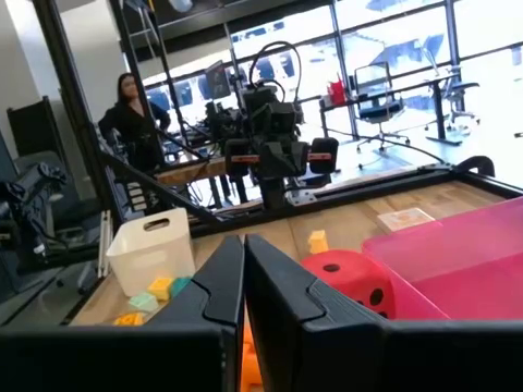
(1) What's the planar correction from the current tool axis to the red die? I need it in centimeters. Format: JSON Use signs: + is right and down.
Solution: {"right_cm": 11.4, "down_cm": 13.4}
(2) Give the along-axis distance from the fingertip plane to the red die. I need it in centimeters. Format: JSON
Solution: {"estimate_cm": 19.0}
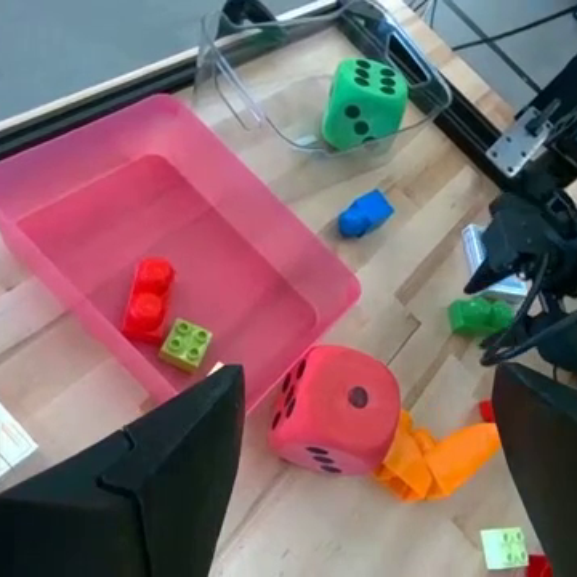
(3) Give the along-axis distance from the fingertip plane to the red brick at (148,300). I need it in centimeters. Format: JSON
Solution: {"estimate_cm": 27.8}
